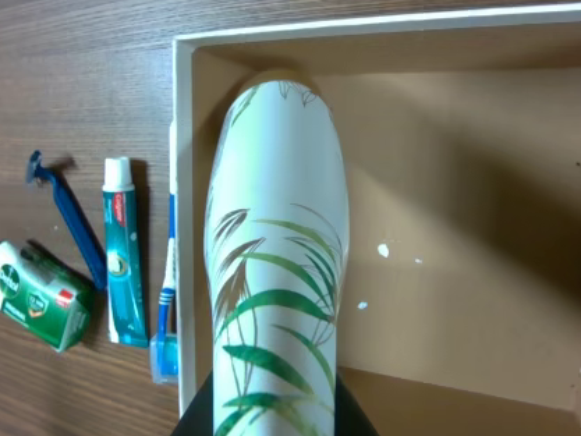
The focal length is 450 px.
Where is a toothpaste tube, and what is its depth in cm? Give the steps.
Position in the image: (120, 212)
Opposite edges: (112, 159), (129, 344)
Size in pixels = sqrt((129 - 112)^2 + (344 - 159)^2) = 186 px
Physical size: about 14.3 cm
Depth = focal length * physical size / size in pixels = 450 * 14.3 / 186 = 34.6 cm
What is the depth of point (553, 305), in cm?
23.8
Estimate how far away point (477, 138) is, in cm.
24.1
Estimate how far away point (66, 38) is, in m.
0.342
